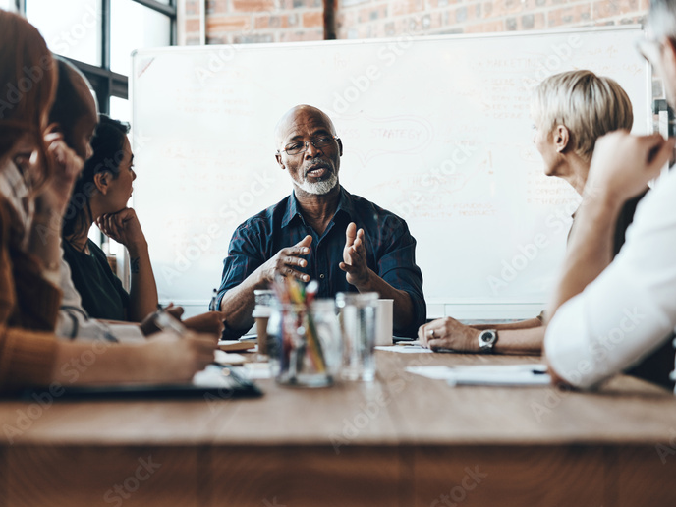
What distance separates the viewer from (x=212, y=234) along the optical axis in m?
3.59

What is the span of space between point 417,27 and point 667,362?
281 cm

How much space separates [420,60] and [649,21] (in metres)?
2.46

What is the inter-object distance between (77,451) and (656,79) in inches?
130

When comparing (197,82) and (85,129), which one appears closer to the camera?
(85,129)

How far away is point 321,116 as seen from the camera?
266 centimetres

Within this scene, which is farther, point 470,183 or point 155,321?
point 470,183

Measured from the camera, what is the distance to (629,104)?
1720mm

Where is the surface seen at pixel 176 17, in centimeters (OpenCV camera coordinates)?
(-92, -135, 418)

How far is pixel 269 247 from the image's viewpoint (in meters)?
2.58

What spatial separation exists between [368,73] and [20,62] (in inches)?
103

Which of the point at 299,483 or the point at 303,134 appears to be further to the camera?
the point at 303,134

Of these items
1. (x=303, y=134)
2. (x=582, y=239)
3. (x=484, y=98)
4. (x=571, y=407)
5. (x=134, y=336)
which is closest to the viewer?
(x=571, y=407)

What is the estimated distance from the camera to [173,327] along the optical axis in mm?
1343

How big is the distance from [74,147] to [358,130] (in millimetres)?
2123

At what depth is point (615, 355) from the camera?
991 millimetres

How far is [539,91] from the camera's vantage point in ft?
5.97

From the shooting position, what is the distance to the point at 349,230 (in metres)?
1.98

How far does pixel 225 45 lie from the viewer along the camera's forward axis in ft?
11.9

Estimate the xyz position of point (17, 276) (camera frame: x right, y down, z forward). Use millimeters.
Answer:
(-465, 33, 1066)

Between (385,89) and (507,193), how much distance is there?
744 mm

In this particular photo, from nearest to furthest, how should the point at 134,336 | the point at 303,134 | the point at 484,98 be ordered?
the point at 134,336 → the point at 303,134 → the point at 484,98

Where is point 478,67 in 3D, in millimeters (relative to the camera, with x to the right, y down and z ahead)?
(647, -862, 3453)
